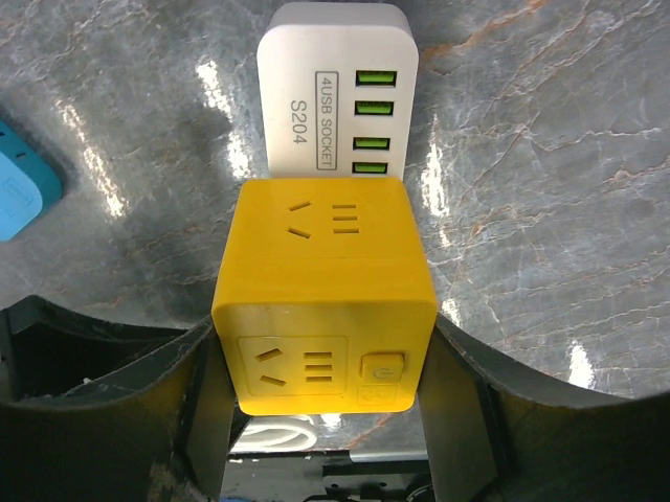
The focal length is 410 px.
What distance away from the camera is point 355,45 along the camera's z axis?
0.125 meters

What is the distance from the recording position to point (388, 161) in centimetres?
14.8

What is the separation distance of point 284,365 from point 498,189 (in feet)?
0.462

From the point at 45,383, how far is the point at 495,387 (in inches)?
7.29

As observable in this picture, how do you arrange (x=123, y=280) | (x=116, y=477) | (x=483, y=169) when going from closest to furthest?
(x=116, y=477) < (x=483, y=169) < (x=123, y=280)

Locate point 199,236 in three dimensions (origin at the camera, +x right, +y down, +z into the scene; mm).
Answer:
(-76, -9, 232)

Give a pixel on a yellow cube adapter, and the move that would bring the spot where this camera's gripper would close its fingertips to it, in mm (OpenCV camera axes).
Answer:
[325,293], offset (0, -10, -41)

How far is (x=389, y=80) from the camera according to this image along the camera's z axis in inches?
5.22

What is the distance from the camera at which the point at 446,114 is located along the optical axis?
0.185m

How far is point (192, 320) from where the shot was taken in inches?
10.51

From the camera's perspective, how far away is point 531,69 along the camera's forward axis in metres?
0.172

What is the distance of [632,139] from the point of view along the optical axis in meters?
0.183

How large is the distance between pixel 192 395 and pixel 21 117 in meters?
0.195

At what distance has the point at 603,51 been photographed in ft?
0.544

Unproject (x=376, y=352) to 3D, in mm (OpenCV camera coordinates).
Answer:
(12, 29, 118)

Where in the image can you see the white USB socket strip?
(337, 94)

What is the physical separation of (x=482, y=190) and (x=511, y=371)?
136 millimetres

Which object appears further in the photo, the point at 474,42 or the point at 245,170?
the point at 245,170

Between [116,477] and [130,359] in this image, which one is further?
[130,359]
